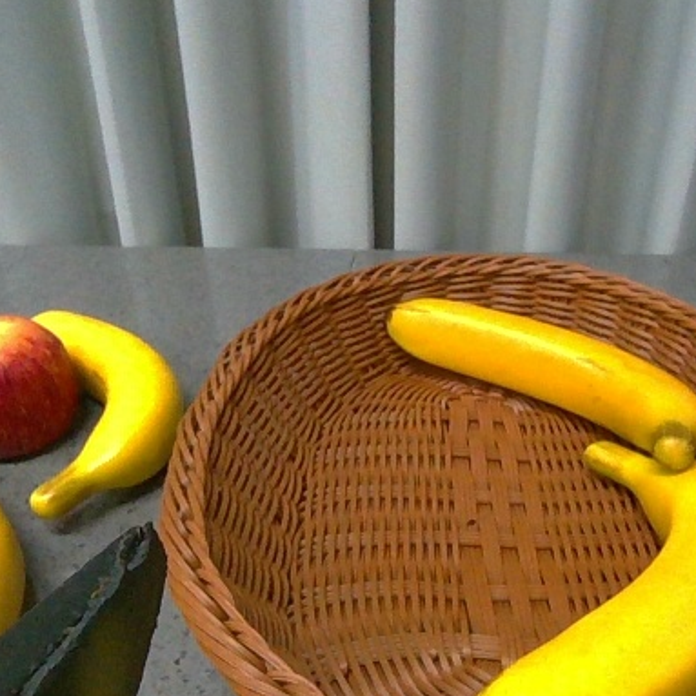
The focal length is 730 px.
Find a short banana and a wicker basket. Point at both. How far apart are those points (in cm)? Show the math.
Short banana: at (575, 371), depth ~ 36.2 cm
Wicker basket: at (384, 522), depth ~ 32.1 cm
Gap in the image plane ~ 11.7 cm
Depth gap = 36.2 - 32.1 = 4.1 cm
Straight-line distance = sqrt(gap in the image plane**2 + depth gap**2) = sqrt(11.7**2 + 4.1**2) = 12.4 cm
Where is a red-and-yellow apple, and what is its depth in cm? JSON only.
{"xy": [0, 375], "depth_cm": 35.0}
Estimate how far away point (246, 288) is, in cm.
56.5
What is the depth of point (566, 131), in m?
0.591
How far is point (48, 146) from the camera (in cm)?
61.6
